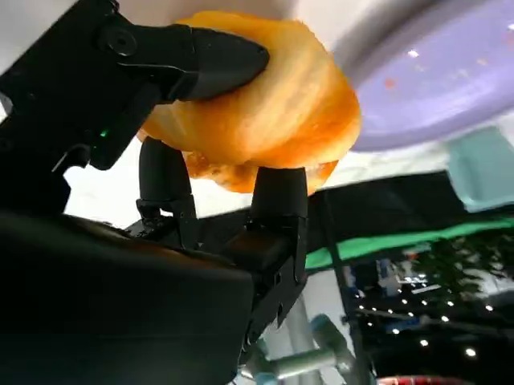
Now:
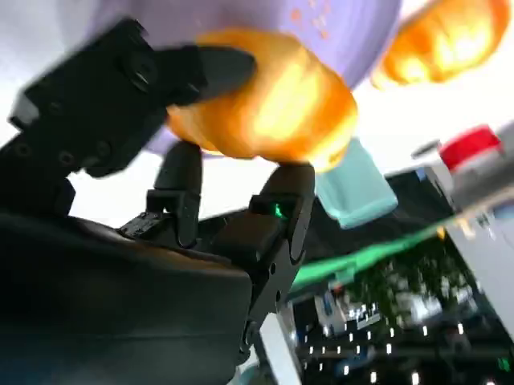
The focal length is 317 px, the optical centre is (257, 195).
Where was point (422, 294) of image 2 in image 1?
[495, 273]
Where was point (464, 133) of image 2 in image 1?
out of view
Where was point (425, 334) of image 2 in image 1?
[489, 310]
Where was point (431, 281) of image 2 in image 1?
[511, 260]
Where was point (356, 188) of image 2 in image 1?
[494, 179]
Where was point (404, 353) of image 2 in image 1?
[460, 326]
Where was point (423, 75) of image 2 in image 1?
out of view
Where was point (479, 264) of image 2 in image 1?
out of view
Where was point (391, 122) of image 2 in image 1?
out of view
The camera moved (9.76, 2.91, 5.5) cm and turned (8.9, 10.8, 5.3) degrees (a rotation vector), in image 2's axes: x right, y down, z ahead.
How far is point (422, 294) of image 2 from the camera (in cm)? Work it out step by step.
Match in image 1: (495, 273)
Lens distortion: small
Without the rotation = (495, 273) rotated by (-8.9, -10.8, -5.3) degrees = (428, 297)
Shift in x = 428 - 422 = 6 px, too small to triangulate
Depth: about 345.5 cm
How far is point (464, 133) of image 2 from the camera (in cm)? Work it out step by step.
Match in image 1: out of view, so can't triangulate
Depth: about 55.3 cm
